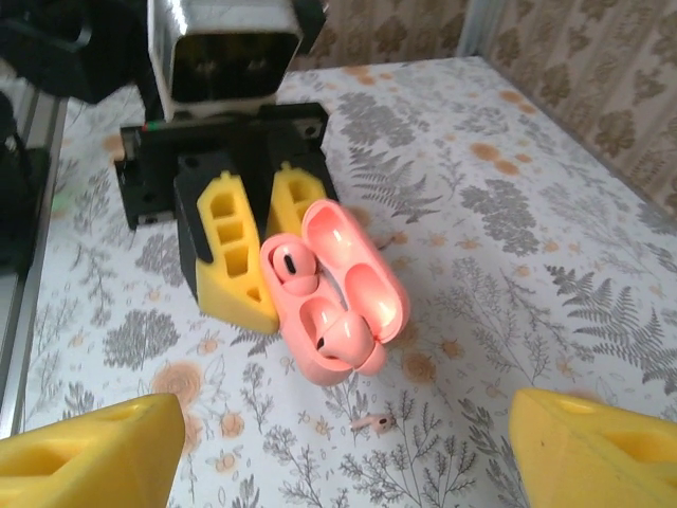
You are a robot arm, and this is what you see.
**whats closer to the camera the surface at (104, 221) or the surface at (81, 129)**
surface at (104, 221)

**whats closer to the camera the surface at (461, 271) or the surface at (174, 410)**
surface at (174, 410)

**whats closer to the camera the surface at (41, 397) or the surface at (324, 296)**
surface at (324, 296)

**Depth estimate for the surface at (554, 363), please. Answer in m.**
0.373

**Estimate how far the surface at (324, 296) lies from the surface at (104, 221) in the physical scene. Answer in m.**
0.391

